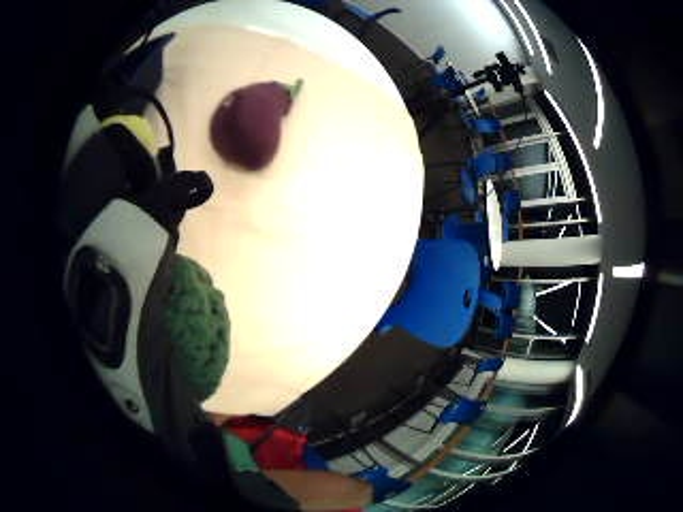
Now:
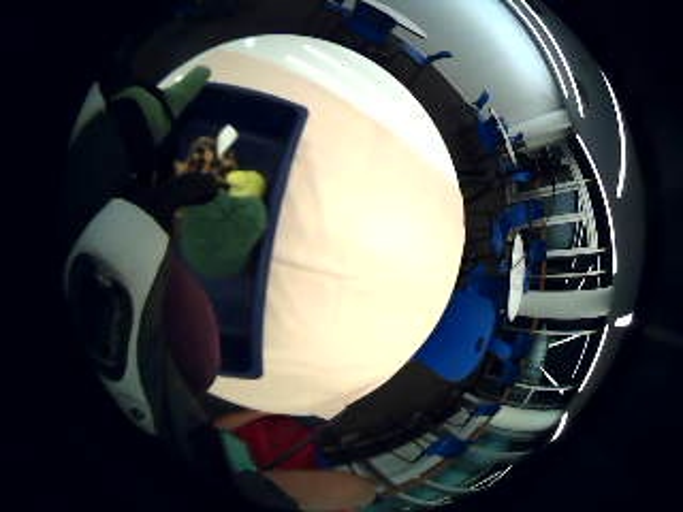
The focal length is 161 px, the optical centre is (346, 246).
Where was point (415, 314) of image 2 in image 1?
[362, 259]
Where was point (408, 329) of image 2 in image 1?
[356, 283]
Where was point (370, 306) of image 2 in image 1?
[270, 247]
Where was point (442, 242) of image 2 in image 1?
[389, 160]
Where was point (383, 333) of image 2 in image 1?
[308, 292]
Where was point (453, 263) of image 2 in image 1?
[412, 190]
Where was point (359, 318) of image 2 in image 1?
[255, 269]
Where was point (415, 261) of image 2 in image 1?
[344, 178]
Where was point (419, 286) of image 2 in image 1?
[360, 217]
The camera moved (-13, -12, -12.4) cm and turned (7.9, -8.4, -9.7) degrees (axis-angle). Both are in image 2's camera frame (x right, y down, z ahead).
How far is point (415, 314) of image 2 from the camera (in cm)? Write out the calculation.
Same point in image 1: (362, 259)
Lens distortion: too large to triangulate
Depth by eye: about 41.8 cm
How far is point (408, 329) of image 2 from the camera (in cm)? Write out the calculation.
Same point in image 1: (356, 283)
Lens distortion: too large to triangulate
Depth by eye: about 40.7 cm
